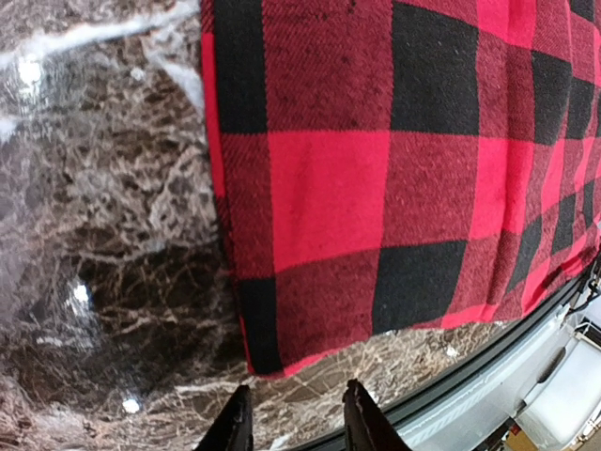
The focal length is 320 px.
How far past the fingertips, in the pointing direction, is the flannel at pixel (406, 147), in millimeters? 30 mm
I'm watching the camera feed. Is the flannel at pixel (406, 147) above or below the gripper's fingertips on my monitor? above
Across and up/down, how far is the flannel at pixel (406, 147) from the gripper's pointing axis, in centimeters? 3.2 cm right, 7.2 cm up
